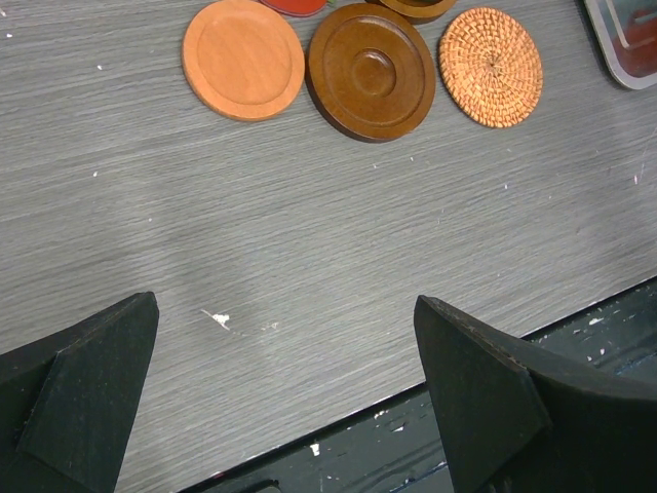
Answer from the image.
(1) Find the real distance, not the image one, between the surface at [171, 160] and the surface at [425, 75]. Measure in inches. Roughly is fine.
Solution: 8
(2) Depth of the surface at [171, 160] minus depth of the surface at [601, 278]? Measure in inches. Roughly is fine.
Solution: -5
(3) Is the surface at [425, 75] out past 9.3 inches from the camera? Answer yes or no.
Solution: yes
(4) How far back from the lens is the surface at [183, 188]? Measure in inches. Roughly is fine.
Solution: 12
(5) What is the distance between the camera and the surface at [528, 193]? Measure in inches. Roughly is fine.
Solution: 16
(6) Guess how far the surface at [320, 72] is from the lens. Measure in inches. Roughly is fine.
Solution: 13
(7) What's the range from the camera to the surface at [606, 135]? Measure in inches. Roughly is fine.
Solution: 18
